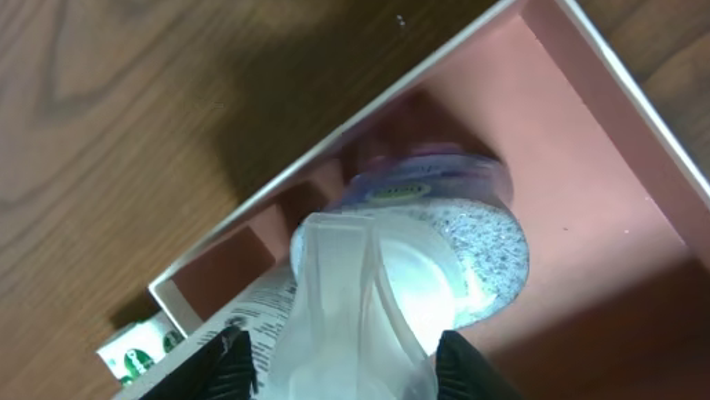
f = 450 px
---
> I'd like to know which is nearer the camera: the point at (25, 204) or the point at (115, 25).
The point at (115, 25).
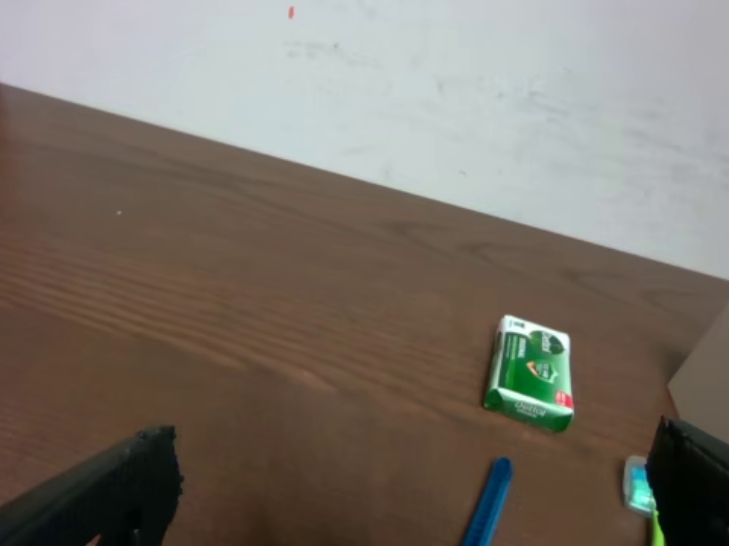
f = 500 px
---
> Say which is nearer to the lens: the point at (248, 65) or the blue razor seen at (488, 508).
The blue razor seen at (488, 508).
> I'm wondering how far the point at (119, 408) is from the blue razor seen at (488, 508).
0.213 m.
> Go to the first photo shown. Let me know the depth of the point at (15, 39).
0.288 m.
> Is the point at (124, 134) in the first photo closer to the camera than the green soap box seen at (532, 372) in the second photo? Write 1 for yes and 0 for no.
1
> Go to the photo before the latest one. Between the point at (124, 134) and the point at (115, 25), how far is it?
0.067 m.
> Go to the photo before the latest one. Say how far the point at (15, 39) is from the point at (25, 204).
0.118 m.
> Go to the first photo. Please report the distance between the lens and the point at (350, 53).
0.235 m.
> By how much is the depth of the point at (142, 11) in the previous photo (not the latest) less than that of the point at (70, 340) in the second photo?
0.063 m.
